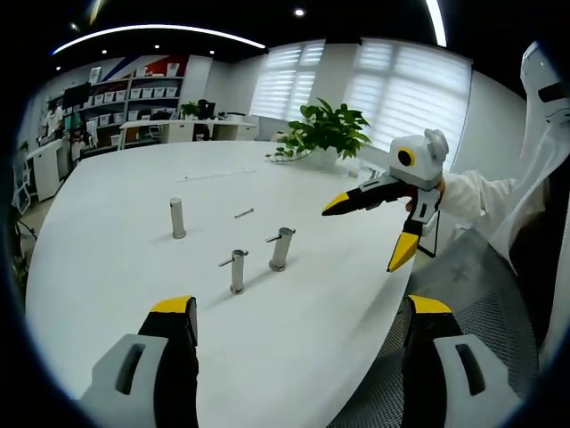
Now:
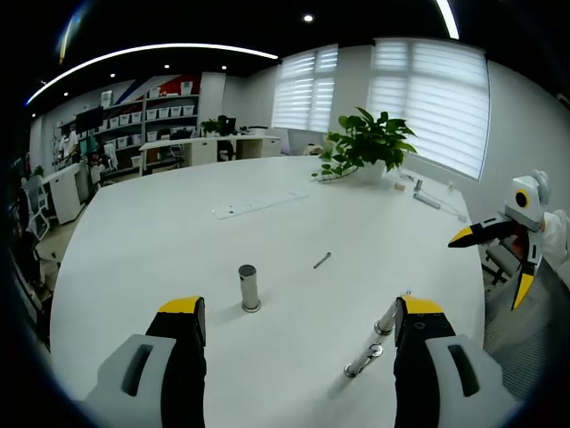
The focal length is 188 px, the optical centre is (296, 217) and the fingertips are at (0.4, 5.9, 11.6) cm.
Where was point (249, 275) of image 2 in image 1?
[176, 204]
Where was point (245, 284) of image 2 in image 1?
[172, 212]
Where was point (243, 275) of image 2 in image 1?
[172, 203]
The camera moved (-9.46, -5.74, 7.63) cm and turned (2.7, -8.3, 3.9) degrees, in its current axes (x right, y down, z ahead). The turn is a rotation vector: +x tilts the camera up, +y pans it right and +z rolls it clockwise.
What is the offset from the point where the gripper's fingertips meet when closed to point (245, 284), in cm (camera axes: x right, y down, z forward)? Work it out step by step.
Same point in image 1: (172, 212)
Lens distortion: too large to triangulate
Estimated depth ≈ 19.1 cm
Right of the camera ≈ -5.6 cm
Down from the camera ≈ 7.3 cm
Offset = (right, down, depth) − fingertips = (-5.6, 7.3, 19.1) − (0.4, 5.9, 11.6) = (-6.0, 1.4, 7.5) cm
If I closed now, would that point be between the fingertips? no
